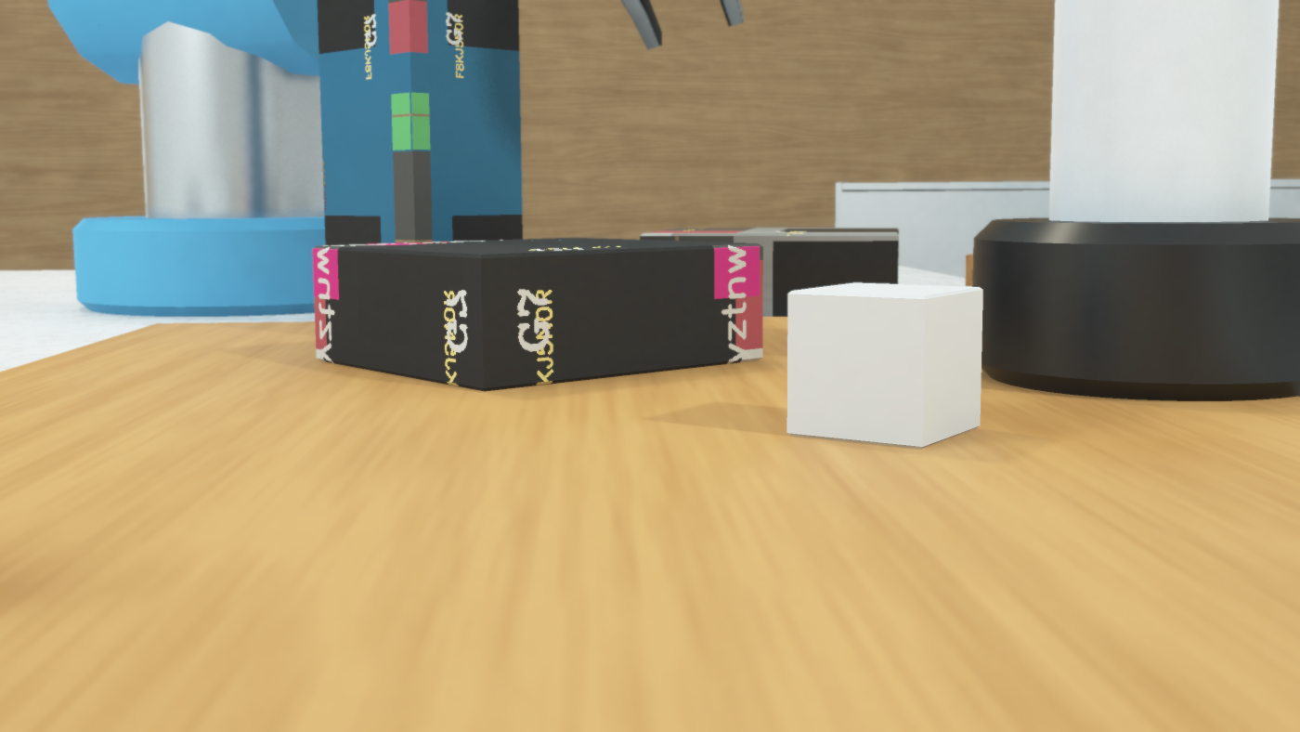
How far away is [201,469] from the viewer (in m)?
0.22

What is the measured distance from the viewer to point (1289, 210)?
1.20 meters

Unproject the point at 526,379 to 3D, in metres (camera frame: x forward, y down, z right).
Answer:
(0.306, 0.003, -0.027)

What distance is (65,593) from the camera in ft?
0.49

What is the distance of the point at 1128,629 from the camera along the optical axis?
13.6 cm

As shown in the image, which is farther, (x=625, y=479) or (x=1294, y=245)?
(x=1294, y=245)

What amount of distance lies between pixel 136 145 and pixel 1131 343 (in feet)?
8.20

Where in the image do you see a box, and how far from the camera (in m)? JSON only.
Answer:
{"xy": [537, 308], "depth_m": 0.306}

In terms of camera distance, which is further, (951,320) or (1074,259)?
(1074,259)

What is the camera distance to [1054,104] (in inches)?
12.16

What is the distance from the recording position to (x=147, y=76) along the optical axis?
1.764ft

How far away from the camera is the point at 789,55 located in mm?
2894

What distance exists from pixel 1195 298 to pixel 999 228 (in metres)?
0.05

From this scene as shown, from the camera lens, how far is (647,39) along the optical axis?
945 mm

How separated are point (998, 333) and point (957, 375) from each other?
66 mm

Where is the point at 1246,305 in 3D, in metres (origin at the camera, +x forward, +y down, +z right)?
(0.274, -0.012, 0.115)

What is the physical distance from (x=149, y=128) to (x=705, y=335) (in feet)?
0.98

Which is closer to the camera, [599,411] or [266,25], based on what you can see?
[599,411]
